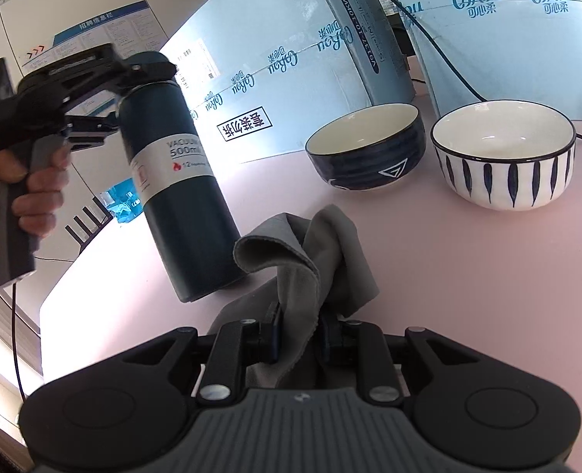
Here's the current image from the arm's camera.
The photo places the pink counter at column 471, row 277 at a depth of 13.8 centimetres.
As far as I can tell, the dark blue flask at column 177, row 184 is 17.5 centimetres from the camera.
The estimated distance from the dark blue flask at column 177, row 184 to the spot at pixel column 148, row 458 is 16.5 centimetres.
